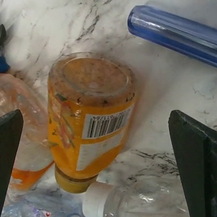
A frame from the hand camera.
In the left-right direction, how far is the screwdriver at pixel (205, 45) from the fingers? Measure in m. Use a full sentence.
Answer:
The lateral shift required before the jaws line up with the screwdriver at pixel (205, 45) is 0.066 meters to the right.
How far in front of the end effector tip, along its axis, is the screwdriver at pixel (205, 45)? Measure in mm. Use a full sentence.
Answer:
Depth-wise, along the approach, the screwdriver at pixel (205, 45) lies in front of the fingers by 31 millimeters.
